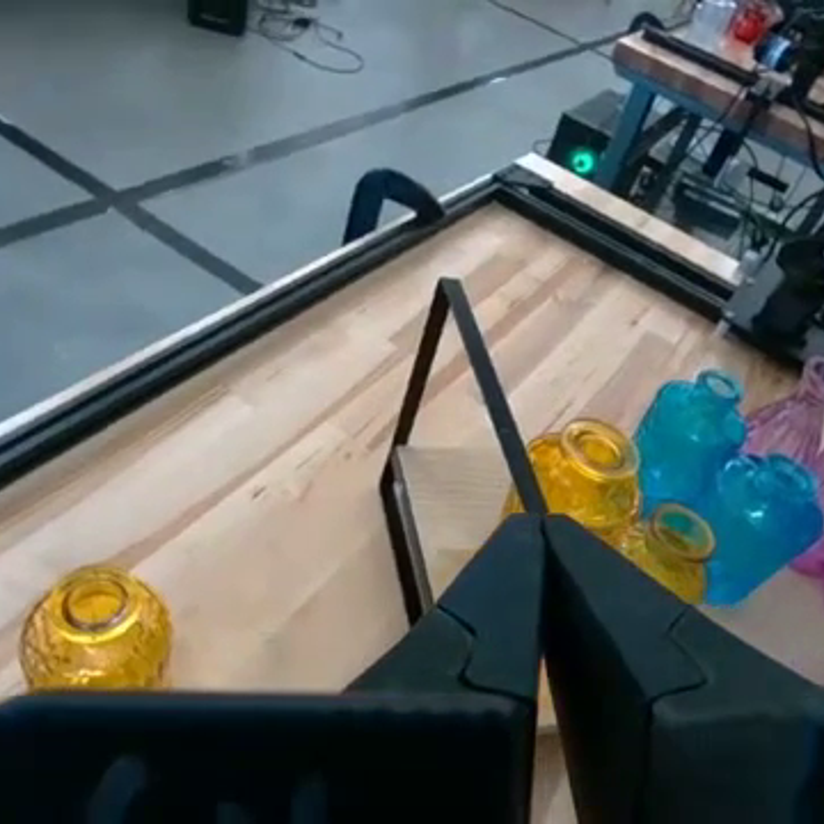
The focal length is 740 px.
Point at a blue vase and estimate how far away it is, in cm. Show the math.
Position in the image: (761, 511)
Opposite edges: (759, 457), (765, 580)
Span in the image = √((765 - 759)² + (580 - 457)²) = 123 px
Actual span ≈ 7.7 cm
Depth = focal length × actual span / span in the image = 740 × 7.7 / 123 = 46.3 cm
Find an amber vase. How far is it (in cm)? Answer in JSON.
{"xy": [99, 630], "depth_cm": 30.5}
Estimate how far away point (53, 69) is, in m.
2.579
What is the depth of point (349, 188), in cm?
258.8
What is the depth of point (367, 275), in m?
0.711
